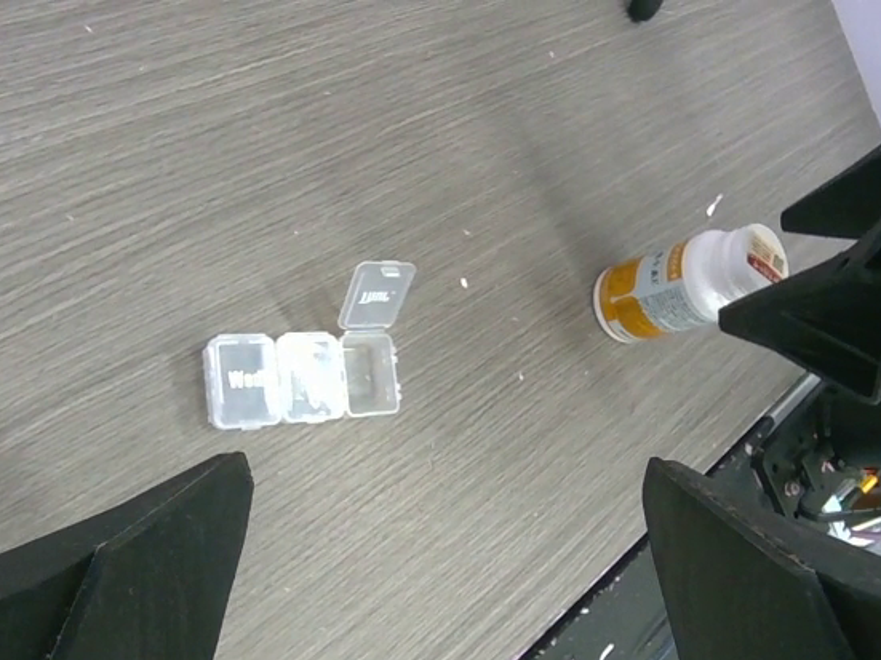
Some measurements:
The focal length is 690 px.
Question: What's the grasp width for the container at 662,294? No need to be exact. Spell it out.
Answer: Forty-six millimetres.

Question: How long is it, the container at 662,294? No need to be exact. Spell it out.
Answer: One hundred ten millimetres.

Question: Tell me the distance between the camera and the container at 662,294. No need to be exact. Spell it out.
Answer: Three hundred eighty-three millimetres.

